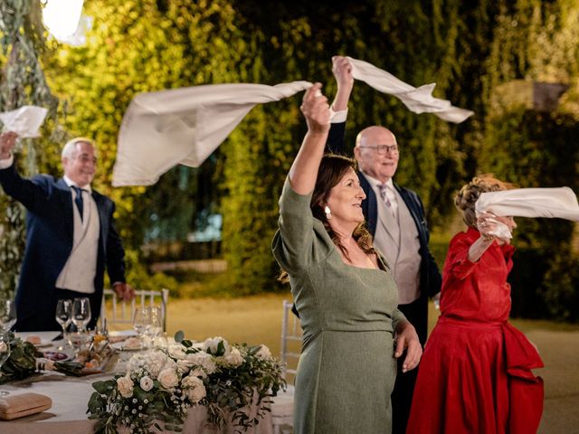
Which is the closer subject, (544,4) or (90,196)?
(90,196)

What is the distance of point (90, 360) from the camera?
3.26m

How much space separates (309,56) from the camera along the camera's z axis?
11.4 meters

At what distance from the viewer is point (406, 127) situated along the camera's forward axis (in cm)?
1166

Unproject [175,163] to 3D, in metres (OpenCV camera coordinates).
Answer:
(-0.35, -0.16, 2.46)

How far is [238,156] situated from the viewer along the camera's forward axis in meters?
11.2

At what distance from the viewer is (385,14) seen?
11.5 meters

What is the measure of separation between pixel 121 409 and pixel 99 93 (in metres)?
7.99

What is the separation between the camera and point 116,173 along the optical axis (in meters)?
2.42

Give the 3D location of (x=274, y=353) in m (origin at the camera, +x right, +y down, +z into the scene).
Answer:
(-0.13, 1.22, 7.20)

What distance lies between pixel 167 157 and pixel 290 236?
1.54 ft

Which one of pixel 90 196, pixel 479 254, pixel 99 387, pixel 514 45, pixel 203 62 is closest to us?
pixel 99 387

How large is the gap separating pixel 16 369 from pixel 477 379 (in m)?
1.95

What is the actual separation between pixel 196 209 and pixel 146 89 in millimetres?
2130

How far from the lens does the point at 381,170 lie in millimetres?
4215

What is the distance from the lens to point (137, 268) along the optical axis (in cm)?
1062

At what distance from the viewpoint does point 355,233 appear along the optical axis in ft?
9.02

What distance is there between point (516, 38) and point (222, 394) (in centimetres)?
1199

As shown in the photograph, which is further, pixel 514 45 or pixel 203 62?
pixel 514 45

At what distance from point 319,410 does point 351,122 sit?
30.0 feet

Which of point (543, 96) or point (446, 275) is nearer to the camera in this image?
point (446, 275)

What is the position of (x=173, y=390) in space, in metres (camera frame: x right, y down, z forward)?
(-0.37, 0.55, 2.59)

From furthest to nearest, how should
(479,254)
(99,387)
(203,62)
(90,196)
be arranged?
(203,62)
(90,196)
(479,254)
(99,387)
